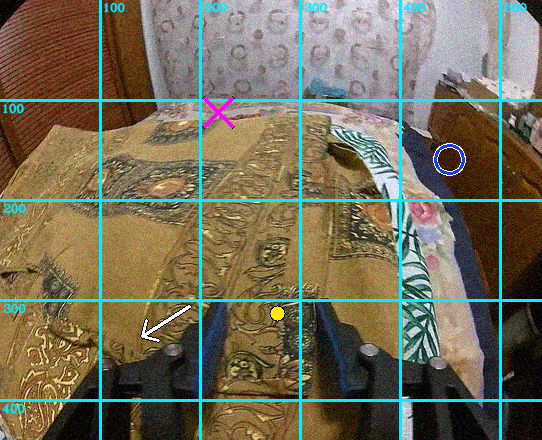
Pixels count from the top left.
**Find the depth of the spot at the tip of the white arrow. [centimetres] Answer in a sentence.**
The distance from the camera to the spot at the tip of the white arrow is 10.1 centimetres.

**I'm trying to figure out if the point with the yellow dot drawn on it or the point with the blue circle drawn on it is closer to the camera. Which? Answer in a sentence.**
Measured from the camera, the closer of the point with the yellow dot drawn on it and the point with the blue circle drawn on it is the point with the yellow dot drawn on it.

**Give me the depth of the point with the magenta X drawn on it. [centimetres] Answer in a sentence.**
Measured from the camera, the point with the magenta X drawn on it is 114.1 centimetres away.

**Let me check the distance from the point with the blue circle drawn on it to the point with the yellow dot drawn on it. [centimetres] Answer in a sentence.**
The straight-line distance between the point with the blue circle drawn on it and the point with the yellow dot drawn on it is 173.5 centimetres.

